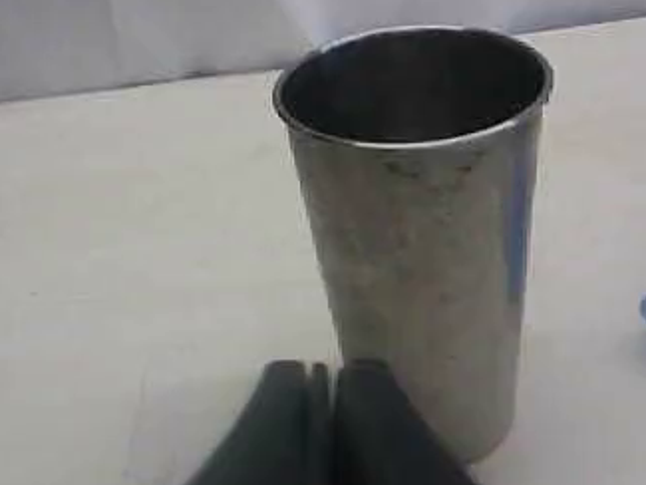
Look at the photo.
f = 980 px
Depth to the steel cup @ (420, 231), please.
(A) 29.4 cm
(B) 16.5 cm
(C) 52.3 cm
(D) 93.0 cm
A
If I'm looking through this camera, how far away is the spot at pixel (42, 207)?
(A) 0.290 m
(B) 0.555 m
B
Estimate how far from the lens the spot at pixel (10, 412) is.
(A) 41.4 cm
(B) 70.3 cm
A
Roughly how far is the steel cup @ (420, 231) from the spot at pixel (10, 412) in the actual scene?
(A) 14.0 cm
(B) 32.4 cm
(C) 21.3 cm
C
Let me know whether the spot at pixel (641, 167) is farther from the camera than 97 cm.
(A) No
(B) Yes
A
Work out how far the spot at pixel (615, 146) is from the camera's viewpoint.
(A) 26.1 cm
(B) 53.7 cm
B
